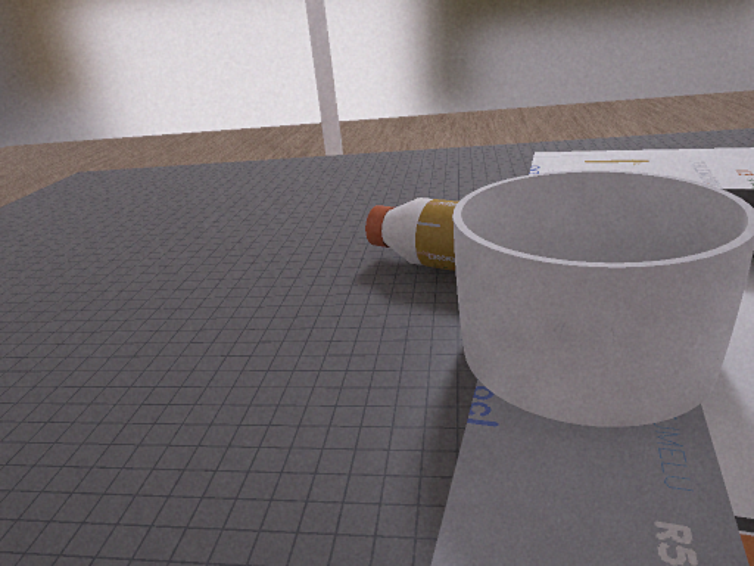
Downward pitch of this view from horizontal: 26 deg
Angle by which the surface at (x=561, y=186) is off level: 90 deg
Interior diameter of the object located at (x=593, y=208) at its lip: 5 in
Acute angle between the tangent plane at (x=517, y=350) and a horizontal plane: 87 deg
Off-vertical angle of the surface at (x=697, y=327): 2 deg
